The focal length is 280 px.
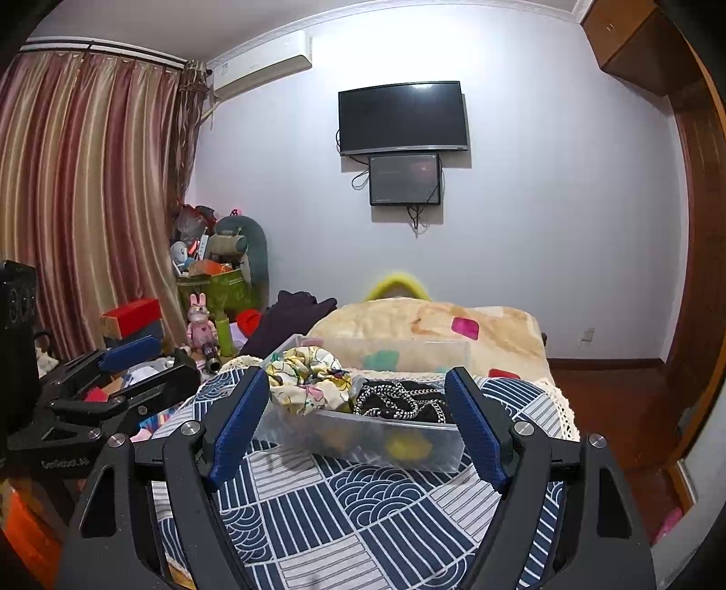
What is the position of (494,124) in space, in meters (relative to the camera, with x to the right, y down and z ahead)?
(0.777, -0.984, 1.189)

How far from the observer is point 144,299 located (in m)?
1.008

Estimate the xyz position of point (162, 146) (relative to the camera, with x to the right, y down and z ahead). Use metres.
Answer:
(-1.404, -1.127, 1.455)

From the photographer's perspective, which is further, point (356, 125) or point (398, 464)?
point (356, 125)

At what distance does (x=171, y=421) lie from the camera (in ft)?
1.091

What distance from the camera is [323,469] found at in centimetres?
25.4

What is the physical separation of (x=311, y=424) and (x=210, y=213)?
1.995 meters

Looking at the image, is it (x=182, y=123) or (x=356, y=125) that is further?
(x=182, y=123)

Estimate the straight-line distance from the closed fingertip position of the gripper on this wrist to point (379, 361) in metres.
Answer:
0.269

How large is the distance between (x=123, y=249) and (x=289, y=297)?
1306 millimetres

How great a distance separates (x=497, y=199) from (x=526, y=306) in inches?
25.02

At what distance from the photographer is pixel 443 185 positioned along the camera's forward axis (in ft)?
4.596

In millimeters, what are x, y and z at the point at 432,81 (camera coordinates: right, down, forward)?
(432, -1218, 1163)

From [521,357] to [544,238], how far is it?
1014 mm

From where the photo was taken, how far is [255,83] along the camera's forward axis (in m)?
1.519

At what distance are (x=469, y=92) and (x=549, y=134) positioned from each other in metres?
0.514

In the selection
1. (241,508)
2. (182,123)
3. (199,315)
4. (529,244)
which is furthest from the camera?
(182,123)

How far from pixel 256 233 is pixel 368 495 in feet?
5.873

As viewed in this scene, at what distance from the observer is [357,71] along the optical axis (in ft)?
4.330

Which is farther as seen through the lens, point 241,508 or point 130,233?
point 130,233

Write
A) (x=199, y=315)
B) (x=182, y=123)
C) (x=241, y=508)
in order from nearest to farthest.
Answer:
(x=241, y=508) → (x=199, y=315) → (x=182, y=123)

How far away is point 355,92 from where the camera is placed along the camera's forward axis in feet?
4.317

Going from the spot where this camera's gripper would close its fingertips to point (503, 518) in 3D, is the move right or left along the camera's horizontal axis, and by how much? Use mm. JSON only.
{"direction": "right", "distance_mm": 33}

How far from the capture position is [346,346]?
15.70 inches

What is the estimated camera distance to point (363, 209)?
1.588 meters

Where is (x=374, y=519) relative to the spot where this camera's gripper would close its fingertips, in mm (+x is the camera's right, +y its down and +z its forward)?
(16, 152, 60)

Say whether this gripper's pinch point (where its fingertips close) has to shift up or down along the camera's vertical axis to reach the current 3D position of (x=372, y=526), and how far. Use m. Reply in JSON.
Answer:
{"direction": "down", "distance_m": 0.155}
